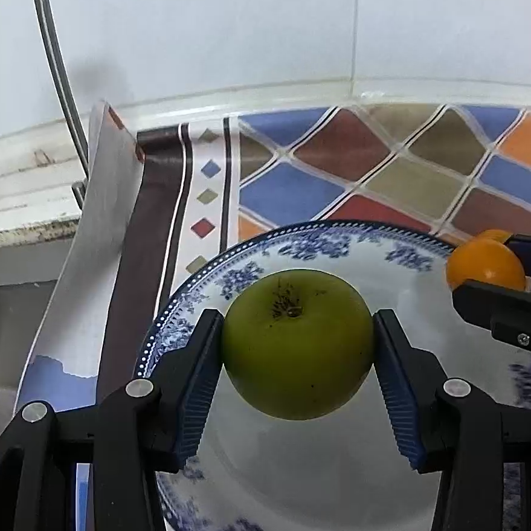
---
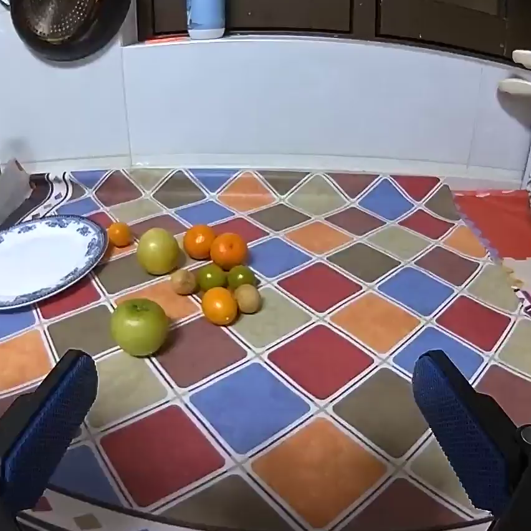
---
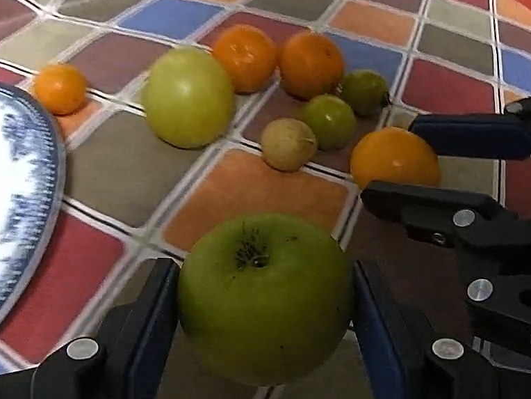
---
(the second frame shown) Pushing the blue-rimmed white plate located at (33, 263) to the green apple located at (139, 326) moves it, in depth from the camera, closer
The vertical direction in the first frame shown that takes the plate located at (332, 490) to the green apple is up.
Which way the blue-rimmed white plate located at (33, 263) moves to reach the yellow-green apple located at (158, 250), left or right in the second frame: right.
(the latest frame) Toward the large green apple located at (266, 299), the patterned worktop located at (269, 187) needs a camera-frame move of 2 mm left, 19 mm down and 113 mm back.
